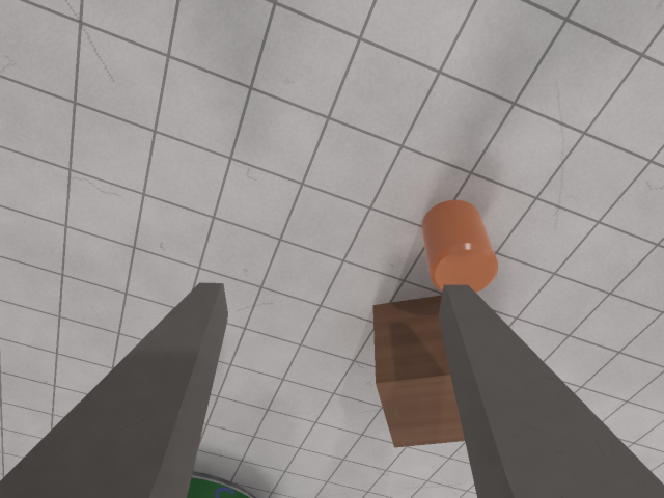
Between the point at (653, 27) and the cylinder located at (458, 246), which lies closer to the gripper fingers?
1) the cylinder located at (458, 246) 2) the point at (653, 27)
1
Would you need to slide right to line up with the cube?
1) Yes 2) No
1
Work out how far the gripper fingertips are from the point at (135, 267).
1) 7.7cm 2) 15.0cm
1
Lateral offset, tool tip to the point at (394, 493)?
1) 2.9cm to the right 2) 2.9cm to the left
1
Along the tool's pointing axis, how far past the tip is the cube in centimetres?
0.5cm
